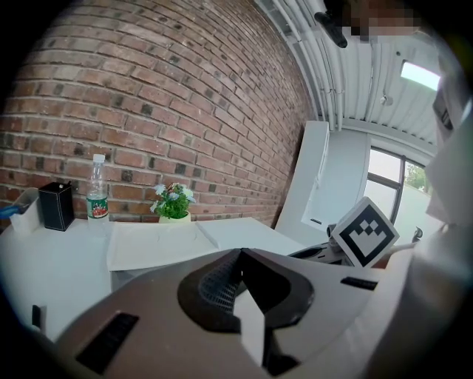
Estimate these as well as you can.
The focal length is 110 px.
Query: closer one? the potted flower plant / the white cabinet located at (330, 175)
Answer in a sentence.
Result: The nearer to the camera, of the potted flower plant and the white cabinet located at (330, 175), is the potted flower plant.
